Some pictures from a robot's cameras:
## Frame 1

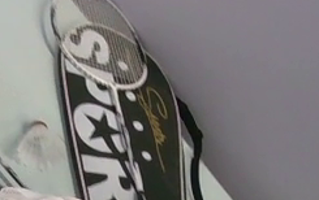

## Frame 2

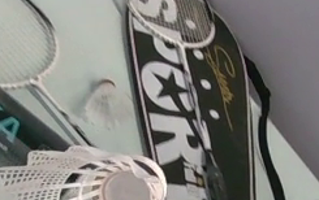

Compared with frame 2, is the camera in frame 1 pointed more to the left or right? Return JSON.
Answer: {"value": "right"}
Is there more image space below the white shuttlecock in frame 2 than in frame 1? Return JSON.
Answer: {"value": "yes"}
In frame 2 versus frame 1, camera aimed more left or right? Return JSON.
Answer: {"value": "left"}
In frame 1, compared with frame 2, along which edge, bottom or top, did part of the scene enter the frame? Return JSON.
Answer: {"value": "top"}
